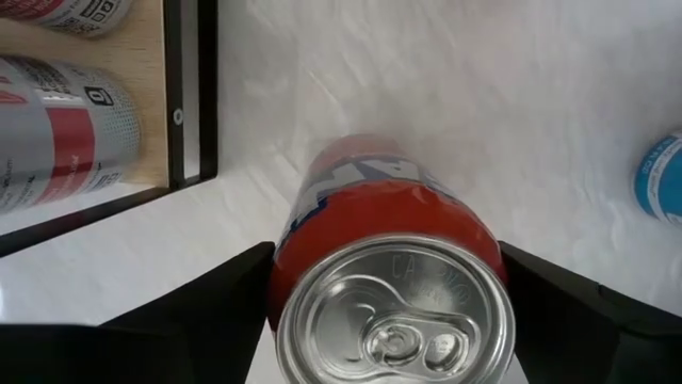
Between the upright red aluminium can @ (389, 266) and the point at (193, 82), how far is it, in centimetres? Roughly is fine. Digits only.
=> 15
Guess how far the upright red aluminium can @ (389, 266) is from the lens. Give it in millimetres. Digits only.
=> 76
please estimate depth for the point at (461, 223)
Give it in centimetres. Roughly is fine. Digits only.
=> 8
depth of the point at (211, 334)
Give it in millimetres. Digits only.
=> 67
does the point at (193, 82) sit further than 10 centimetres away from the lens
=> Yes.
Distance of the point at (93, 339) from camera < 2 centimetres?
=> No.
